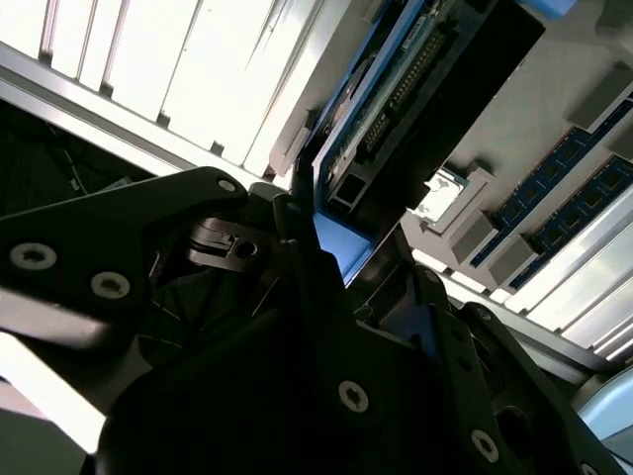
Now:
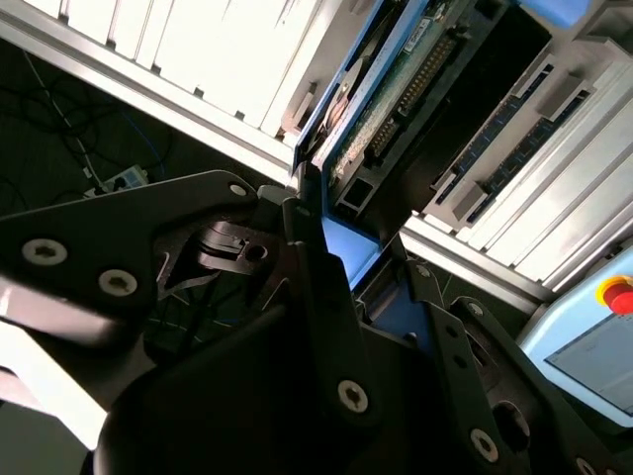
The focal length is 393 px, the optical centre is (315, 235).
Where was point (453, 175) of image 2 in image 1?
[494, 232]
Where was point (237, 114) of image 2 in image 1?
[214, 147]
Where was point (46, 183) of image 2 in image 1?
[32, 195]
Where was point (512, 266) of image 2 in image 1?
[558, 331]
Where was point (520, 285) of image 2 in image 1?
[567, 352]
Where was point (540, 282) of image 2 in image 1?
[592, 349]
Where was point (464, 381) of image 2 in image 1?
on the gripper
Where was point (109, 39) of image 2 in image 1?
[42, 52]
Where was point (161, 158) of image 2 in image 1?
hidden
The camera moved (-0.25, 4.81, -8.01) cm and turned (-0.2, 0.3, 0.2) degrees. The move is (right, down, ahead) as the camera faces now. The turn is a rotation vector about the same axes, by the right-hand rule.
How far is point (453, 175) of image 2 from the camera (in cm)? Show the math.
Match in image 1: (494, 232)
Lens distortion: small
Corrected for the turn = (494, 232) rotated by (0.2, -0.3, -0.2) degrees = (492, 230)
Parallax in y = 230 - 175 = 55 px
Pixels from centre = 230 - 235 = -5 px
Depth = (focal length * move down - pixels from centre * move ahead) / parallax = (393 * 4.81 - (-5) * (-8.01)) / 55 = (1890.33 - 40.05) / 55 = 1850.28 / 55 = 33.6 cm
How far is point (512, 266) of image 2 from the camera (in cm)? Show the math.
Match in image 1: (558, 331)
Lens distortion: small
Corrected for the turn = (558, 331) rotated by (0.2, -0.3, -0.2) degrees = (555, 328)
Parallax in y = 328 - 266 = 62 px
Pixels from centre = 328 - 235 = 93 px
Depth = (focal length * move down - pixels from centre * move ahead) / parallax = (393 * 4.81 - 93 * (-8.01)) / 62 = (1890.33 - (-744.93)) / 62 = 2635.26 / 62 = 42.5 cm
